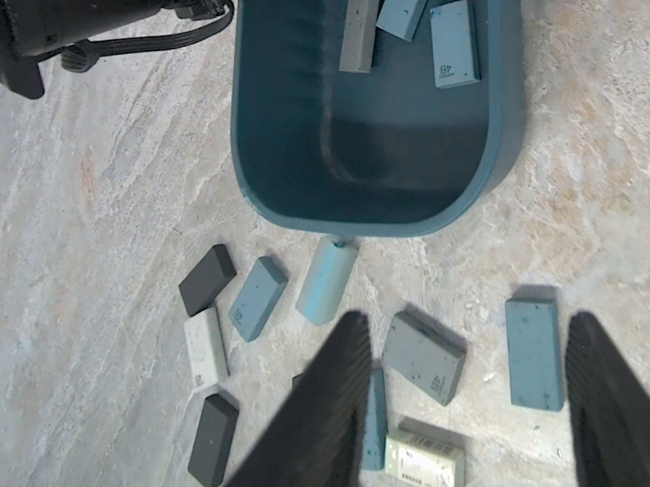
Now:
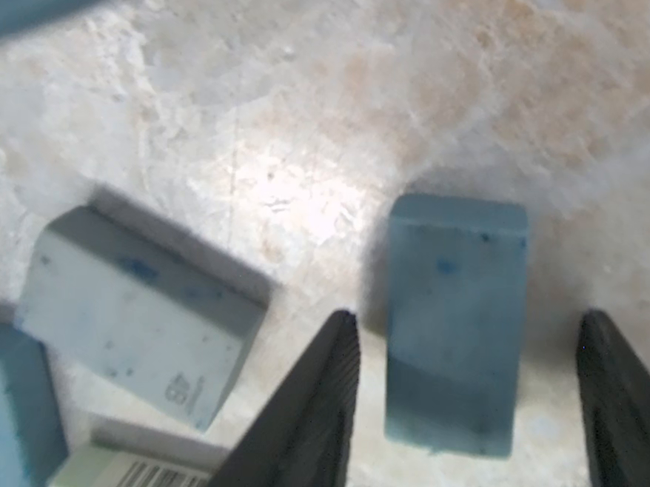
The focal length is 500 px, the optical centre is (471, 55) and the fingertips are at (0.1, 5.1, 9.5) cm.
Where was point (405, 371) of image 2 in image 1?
[515, 371]
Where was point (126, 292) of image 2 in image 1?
[419, 340]
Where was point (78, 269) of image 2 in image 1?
[403, 331]
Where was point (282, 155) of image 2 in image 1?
[469, 285]
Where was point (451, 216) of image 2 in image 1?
[525, 300]
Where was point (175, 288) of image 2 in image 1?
[435, 339]
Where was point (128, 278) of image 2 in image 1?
[419, 334]
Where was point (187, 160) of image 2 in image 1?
[437, 289]
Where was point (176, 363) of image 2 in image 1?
[435, 371]
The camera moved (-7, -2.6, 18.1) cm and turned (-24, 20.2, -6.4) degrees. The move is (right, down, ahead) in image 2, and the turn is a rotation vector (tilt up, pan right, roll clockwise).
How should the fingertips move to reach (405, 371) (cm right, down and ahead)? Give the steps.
Same point in image 1: (515, 371)
Lens distortion: small, but non-square pixels can throw off triangulation
Depth ~ 9.3 cm
Right of the camera ~ -1.2 cm
Down from the camera ~ 5.5 cm
From the fingertips = (right, down, depth) - fingertips = (-1.2, 5.5, 9.3) - (0.1, 5.1, 9.5) = (-1.3, 0.4, -0.2) cm
Would the fingertips close on that exact spot? yes
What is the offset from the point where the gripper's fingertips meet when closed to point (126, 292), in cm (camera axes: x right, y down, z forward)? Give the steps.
Same point in image 1: (419, 340)
Lens distortion: small, but non-square pixels can throw off triangulation
Depth ~ 9.6 cm
Right of the camera ~ -6.6 cm
Down from the camera ~ 4.3 cm
From the fingertips = (right, down, depth) - fingertips = (-6.6, 4.3, 9.6) - (0.1, 5.1, 9.5) = (-6.7, -0.8, 0.1) cm
Would the fingertips close on that exact spot? no
